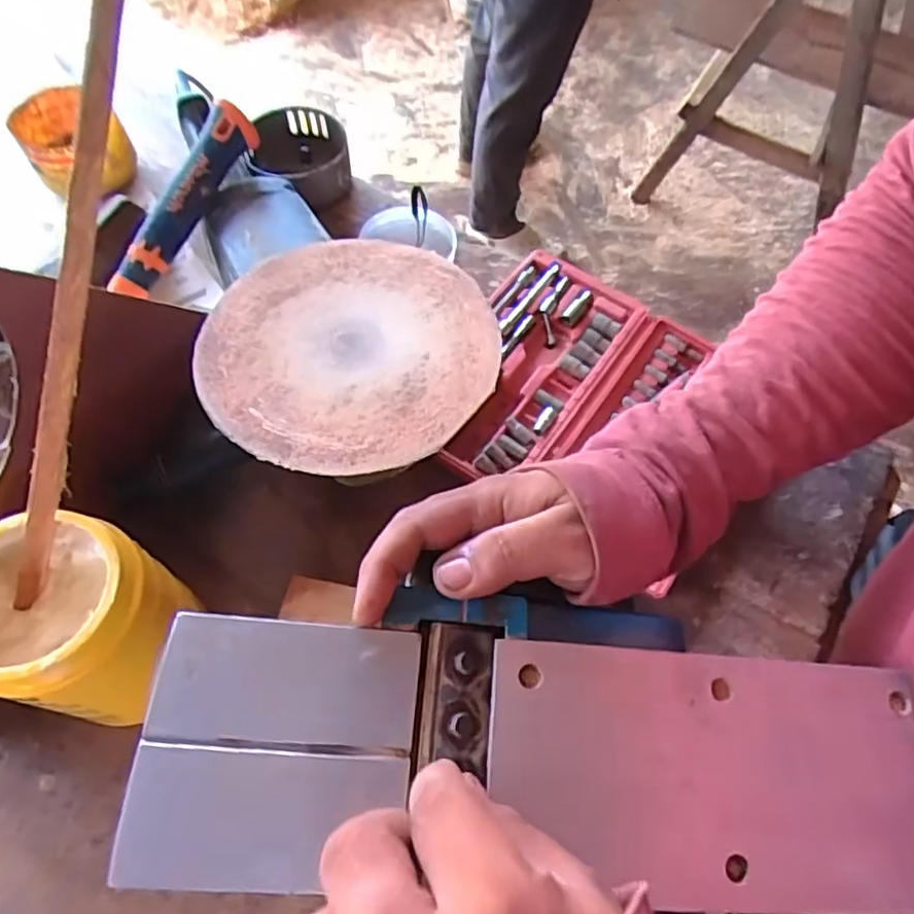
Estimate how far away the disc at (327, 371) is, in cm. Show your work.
Edge pixels: (192, 358), (501, 358)
Actual size: about 18.7 cm
Apparent size = 501 - 192 = 309 px
Focal length: about 650 px
Distance from the camera = focal length * actual size / apparent size = 650 * 18.7 / 309 = 39.3 cm
